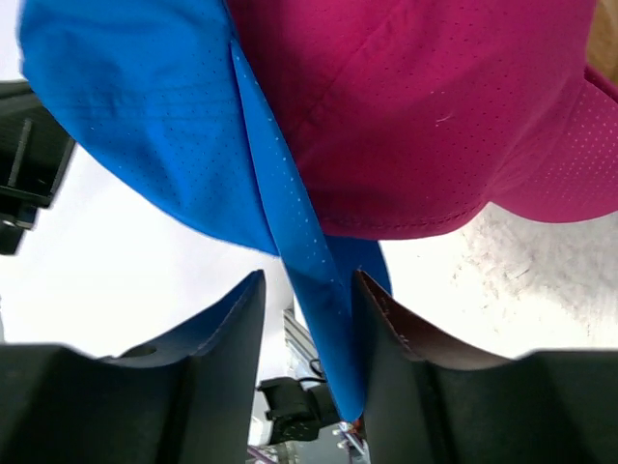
Prompt: In terms of distance to the camera, which is greater: the point at [530, 183] or the point at [313, 226]? Tell me briefly.
Response: Farther: the point at [530, 183]

Prompt: Is the point at [213, 72] more in the foreground than the point at [137, 348]? Answer yes or no.
Response: No

Prompt: How much farther from the camera is the point at [600, 342] than the point at [460, 353]? Tell me briefly.
Response: 18.2 centimetres more distance.

Prompt: Compute the depth of the point at [419, 70] in camera coordinates. Tell me briefly.
Response: About 11.9 centimetres from the camera.

Prompt: Taking depth into account, what's the distance between the point at [530, 183] and the point at [137, 348]? Tell me briefly.
Response: Roughly 17.6 centimetres.

